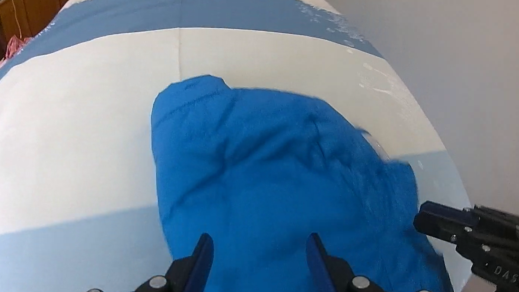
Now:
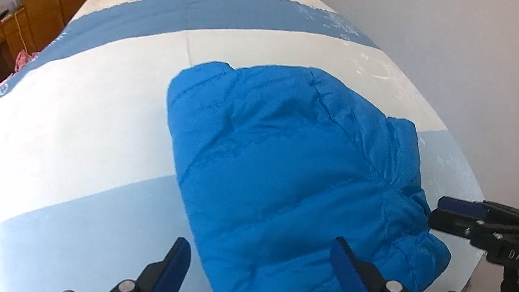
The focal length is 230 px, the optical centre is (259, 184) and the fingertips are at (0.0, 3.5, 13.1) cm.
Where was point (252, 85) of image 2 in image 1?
[249, 115]
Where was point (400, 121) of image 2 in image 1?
[398, 167]
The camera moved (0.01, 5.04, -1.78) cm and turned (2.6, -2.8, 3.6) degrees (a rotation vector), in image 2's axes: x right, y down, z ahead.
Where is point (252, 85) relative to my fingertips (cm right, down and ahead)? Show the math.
In image 1: (249, 115)
Lens distortion: too large to triangulate
Depth ≈ 22.0 cm
Right of the camera ≈ -0.6 cm
Down from the camera ≈ -10.1 cm
From the fingertips = (right, down, depth) - fingertips = (-0.6, -10.1, 22.0) - (0.0, 3.5, 13.1) = (-0.6, -13.6, 8.9) cm
Between the fingers? no
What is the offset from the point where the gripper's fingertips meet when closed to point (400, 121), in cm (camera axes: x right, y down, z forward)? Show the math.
In image 1: (398, 167)
Lens distortion: too large to triangulate
Depth ≈ 23.1 cm
Right of the camera ≈ 16.9 cm
Down from the camera ≈ -7.6 cm
From the fingertips = (right, down, depth) - fingertips = (16.9, -7.6, 23.1) - (0.0, 3.5, 13.1) = (16.9, -11.1, 10.0) cm
Between the fingers? no
